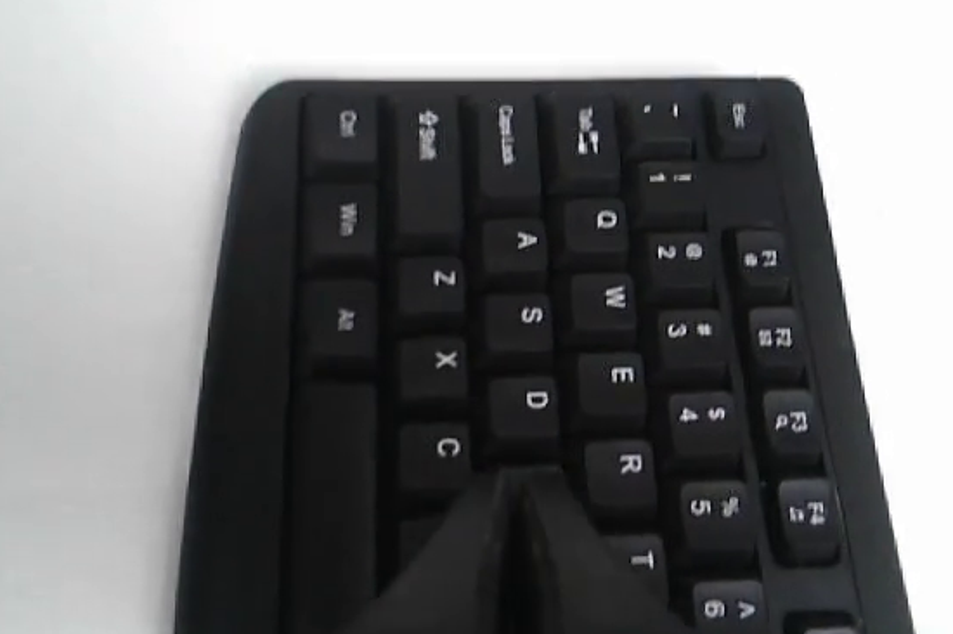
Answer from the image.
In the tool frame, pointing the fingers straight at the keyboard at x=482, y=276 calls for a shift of 1 centimeter left and 2 centimeters up.
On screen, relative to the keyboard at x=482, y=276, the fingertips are lower.
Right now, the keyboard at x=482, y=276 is 8 centimeters from the gripper tips.
